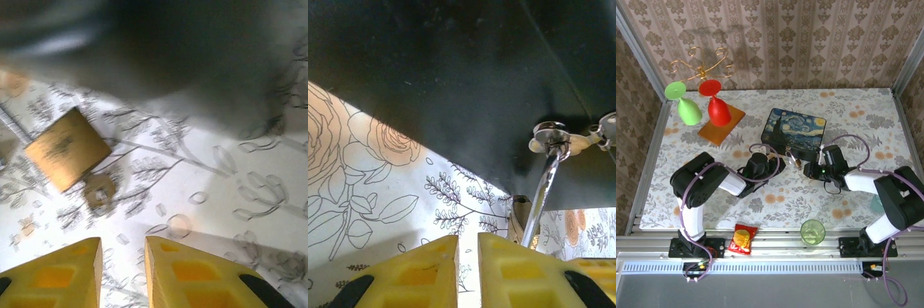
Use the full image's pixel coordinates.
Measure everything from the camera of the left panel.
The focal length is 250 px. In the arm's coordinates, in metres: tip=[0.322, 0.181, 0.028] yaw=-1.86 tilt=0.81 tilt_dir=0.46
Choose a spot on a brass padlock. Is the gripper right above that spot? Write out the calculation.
Brass padlock: at (67, 147)
Going straight down, the gripper lands at: (144, 241)
Error right in the picture ≈ -0.024 m
Error up in the picture ≈ 0.040 m
Picture right, in the arm's axes = (cos(yaw), sin(yaw)) = (cos(-1.86), sin(-1.86)) = (-0.285, -0.958)
Picture up, in the arm's axes = (-sin(yaw), cos(yaw)) = (0.958, -0.285)
Move = error right * picture right + error up * picture up = -0.024 * (-0.285, -0.958) + 0.040 * (0.958, -0.285) = (0.045, 0.012) m
Target = tip + move = (0.322, 0.181) + (0.045, 0.012) = (0.367, 0.193) m
Length of the move = sqrt(0.045^2 + 0.012^2) = 0.047 m
Lined up (within 0.02 m)? 0.047 >= 0.02, so no
